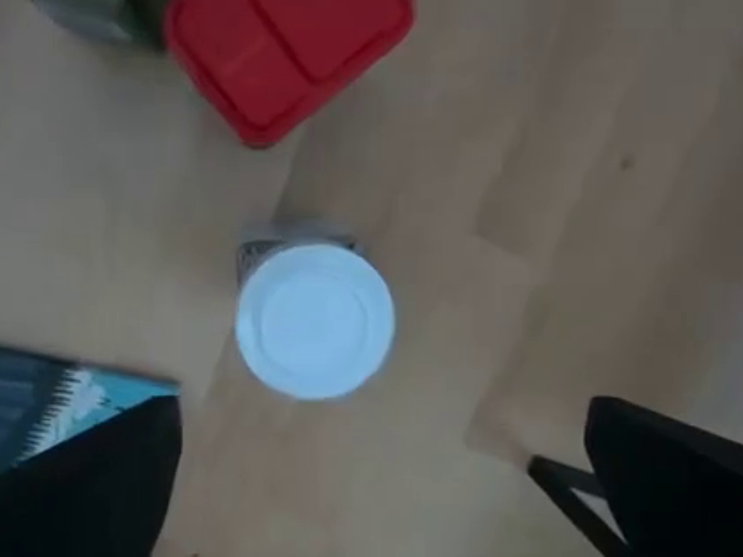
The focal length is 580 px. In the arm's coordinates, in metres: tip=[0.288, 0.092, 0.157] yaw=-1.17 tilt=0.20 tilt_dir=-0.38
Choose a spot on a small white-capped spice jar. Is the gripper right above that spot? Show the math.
Small white-capped spice jar: at (314, 320)
Going straight down, the gripper lands at: (338, 348)
Gap right in the picture ~ -0.006 m
Gap up in the picture ~ 0.008 m
Picture right, in the arm's axes = (cos(yaw), sin(yaw)) = (cos(-1.17), sin(-1.17)) = (0.390, -0.921)
Picture up, in the arm's axes = (-sin(yaw), cos(yaw)) = (0.921, 0.390)
Move = gap right * picture right + gap up * picture up = -0.006 * (0.390, -0.921) + 0.008 * (0.921, 0.390) = (0.005, 0.009) m
Goal = tip + move = (0.288, 0.092) + (0.005, 0.009) = (0.293, 0.101) m
Distance to move = sqrt(0.005**2 + 0.009**2) = 0.010 m
Lined up (within 0.02 m)? 0.010 < 0.02, so yes
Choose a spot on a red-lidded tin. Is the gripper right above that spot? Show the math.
Red-lidded tin: at (286, 64)
Going straight down, the gripper lands at: (338, 348)
Gap right in the picture ~ -0.012 m
Gap up in the picture ~ 0.078 m
Picture right, in the arm's axes = (cos(yaw), sin(yaw)) = (cos(-1.17), sin(-1.17)) = (0.390, -0.921)
Picture up, in the arm's axes = (-sin(yaw), cos(yaw)) = (0.921, 0.390)
Move = gap right * picture right + gap up * picture up = -0.012 * (0.390, -0.921) + 0.078 * (0.921, 0.390) = (0.067, 0.041) m
Goal = tip + move = (0.288, 0.092) + (0.067, 0.041) = (0.355, 0.133) m
Distance to move = sqrt(0.067**2 + 0.041**2) = 0.079 m
Lined up (within 0.02 m)? 0.079 >= 0.02, so no
